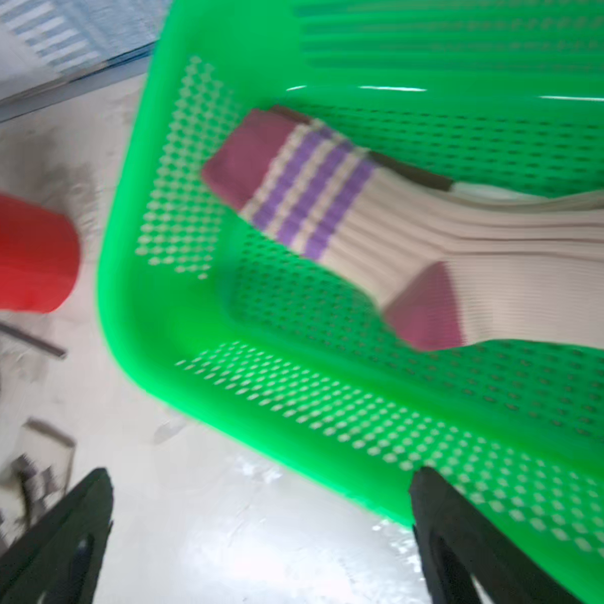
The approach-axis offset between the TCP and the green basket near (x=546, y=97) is 19 cm.
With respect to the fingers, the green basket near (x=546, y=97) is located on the right.
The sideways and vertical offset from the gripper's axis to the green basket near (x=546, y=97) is 18 cm right and 10 cm up.
